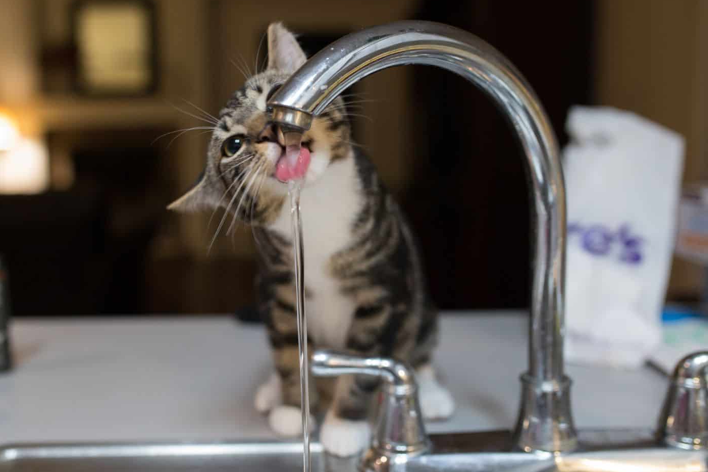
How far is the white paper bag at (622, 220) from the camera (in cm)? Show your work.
Opposite edges: (626, 111), (604, 365)
True size ≈ 30.4 cm
Size in pixels = √((626 − 604)² + (365 − 111)²) = 255 px
Focal length ≈ 710 px
Distance = focal length × true size ÷ size in pixels = 710 × 30.4 ÷ 255 = 84.6 cm
